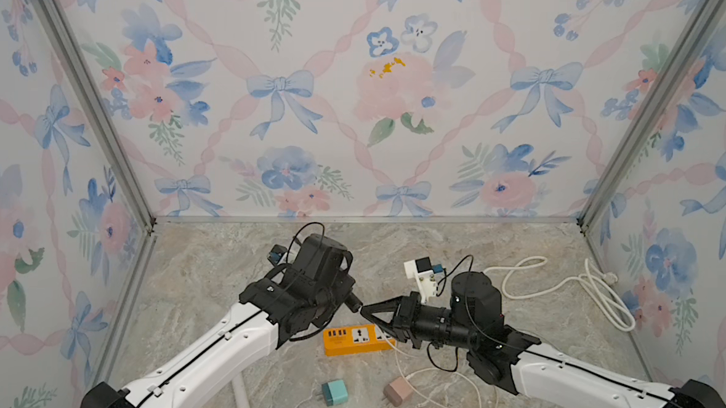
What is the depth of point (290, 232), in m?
1.214
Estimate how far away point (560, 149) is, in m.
1.099
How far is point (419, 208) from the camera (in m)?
1.246
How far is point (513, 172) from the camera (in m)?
1.155
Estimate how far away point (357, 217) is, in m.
1.268
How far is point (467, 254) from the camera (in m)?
1.166
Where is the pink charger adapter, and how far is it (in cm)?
(396, 392), 90.6 cm
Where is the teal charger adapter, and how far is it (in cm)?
(335, 392), 90.4 cm
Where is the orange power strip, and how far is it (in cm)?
(360, 340), 97.3 cm
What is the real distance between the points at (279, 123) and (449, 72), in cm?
38.5
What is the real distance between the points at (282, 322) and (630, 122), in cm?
94.8
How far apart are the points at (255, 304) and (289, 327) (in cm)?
5.2
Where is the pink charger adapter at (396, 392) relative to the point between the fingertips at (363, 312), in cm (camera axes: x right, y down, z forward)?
7.1, 17.0, 11.5
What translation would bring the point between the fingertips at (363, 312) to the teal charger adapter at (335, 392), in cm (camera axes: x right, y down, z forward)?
-4.9, 16.8, 11.3
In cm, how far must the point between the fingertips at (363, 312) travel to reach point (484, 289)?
22.3
